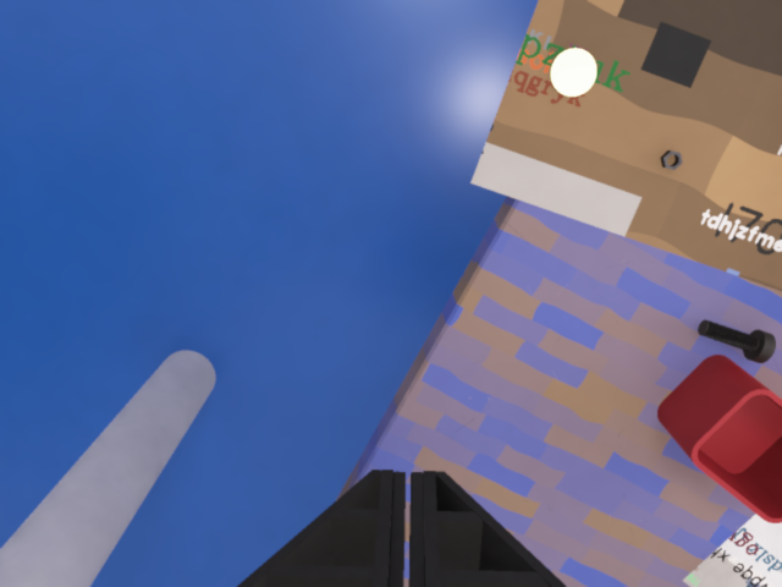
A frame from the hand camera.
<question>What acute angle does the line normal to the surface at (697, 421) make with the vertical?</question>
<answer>90°</answer>
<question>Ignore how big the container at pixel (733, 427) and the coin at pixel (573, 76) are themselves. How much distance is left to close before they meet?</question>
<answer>18 cm</answer>
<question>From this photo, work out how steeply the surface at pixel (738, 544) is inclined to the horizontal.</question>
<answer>0°</answer>
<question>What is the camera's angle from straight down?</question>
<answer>16°</answer>
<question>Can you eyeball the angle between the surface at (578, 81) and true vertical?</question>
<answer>90°</answer>
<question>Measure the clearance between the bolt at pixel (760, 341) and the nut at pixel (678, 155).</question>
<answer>9 cm</answer>
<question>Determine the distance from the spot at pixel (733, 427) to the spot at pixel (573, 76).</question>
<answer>24 cm</answer>
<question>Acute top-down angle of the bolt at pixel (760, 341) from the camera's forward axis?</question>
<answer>72°</answer>
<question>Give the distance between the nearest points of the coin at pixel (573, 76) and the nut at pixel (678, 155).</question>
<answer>6 cm</answer>
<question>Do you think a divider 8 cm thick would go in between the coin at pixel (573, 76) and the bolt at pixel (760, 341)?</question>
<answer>Yep</answer>
